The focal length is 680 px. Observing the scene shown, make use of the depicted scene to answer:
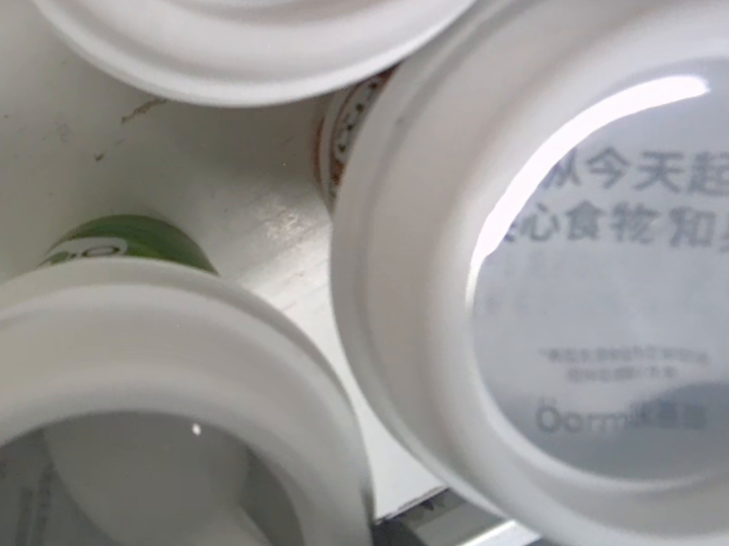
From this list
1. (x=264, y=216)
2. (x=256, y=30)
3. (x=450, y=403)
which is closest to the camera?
(x=256, y=30)

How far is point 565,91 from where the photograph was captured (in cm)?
8.0

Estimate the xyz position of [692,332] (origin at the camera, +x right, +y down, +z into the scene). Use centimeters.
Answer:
(3.9, 0.6, 10.9)

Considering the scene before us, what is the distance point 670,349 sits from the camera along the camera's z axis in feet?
0.359

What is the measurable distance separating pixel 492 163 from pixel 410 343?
0.86 inches

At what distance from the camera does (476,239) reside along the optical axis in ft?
0.270

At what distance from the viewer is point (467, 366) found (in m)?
0.088

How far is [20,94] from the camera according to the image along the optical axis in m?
0.128

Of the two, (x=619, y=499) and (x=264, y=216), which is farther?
(x=264, y=216)

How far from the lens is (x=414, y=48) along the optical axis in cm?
8.1

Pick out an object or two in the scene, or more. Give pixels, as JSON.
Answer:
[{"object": "held cup", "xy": [122, 514]}]

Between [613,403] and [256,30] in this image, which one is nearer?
[256,30]

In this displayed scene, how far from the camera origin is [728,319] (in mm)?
108

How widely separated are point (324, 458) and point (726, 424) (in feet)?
0.177

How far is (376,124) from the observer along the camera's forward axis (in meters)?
0.088

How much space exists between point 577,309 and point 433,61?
0.038m

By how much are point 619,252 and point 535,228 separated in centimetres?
1.1

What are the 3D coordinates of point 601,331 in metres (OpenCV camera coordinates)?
(0.029, 0.006, 0.107)
